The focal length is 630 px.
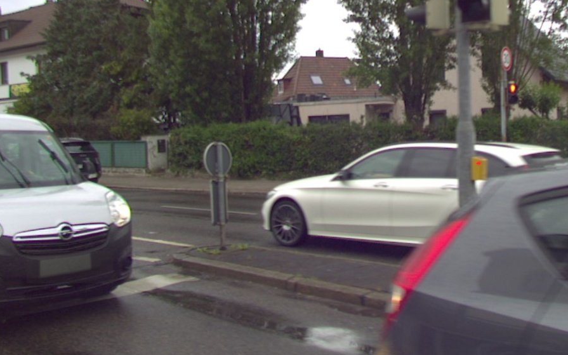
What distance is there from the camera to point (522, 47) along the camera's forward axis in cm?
1893

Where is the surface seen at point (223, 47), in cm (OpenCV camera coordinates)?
(-197, -414, 2082)

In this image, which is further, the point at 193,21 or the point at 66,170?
the point at 193,21

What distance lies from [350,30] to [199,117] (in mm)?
6211

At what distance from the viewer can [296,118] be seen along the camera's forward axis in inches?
864

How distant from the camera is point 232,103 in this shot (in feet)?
73.1

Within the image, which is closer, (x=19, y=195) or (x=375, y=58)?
(x=19, y=195)

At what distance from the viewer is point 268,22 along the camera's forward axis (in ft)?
69.1

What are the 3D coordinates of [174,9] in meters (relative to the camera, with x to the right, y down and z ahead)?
(-3.53, -5.31, 20.85)

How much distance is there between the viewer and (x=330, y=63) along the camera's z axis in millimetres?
56385

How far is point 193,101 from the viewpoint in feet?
70.7

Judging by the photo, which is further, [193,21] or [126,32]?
[126,32]

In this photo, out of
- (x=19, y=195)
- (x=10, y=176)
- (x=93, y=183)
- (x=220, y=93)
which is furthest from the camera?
(x=220, y=93)

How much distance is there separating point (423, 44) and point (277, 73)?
596 centimetres

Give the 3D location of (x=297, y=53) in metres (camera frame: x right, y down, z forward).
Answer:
(0.48, -3.96, 20.58)

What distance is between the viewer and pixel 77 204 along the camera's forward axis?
18.6 feet

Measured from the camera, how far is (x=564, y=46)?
1711cm

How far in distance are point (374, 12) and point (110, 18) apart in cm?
1432

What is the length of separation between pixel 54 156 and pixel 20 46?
37.0 meters

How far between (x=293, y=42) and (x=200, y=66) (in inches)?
141

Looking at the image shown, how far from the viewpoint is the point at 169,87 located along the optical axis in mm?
21643

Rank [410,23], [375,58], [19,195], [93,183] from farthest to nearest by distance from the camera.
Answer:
[375,58] > [410,23] > [93,183] > [19,195]

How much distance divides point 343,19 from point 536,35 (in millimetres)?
5777
